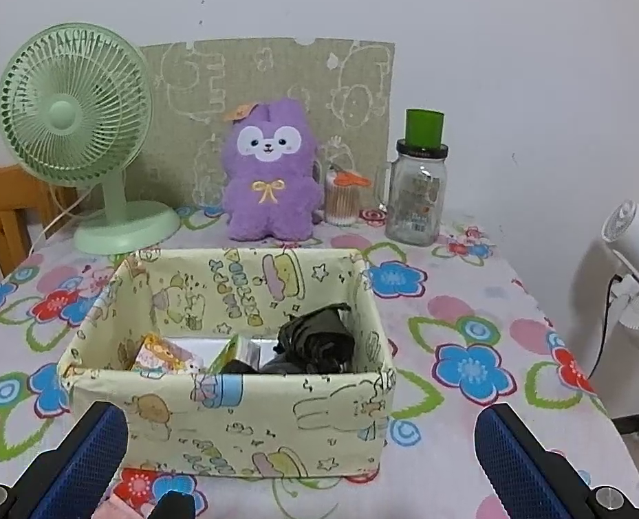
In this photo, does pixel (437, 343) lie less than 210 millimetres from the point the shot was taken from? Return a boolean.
False

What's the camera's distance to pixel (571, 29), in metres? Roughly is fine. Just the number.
0.57

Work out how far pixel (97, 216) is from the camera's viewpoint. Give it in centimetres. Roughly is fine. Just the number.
61

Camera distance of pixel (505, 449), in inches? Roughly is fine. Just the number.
3

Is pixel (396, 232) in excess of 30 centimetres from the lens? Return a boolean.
True

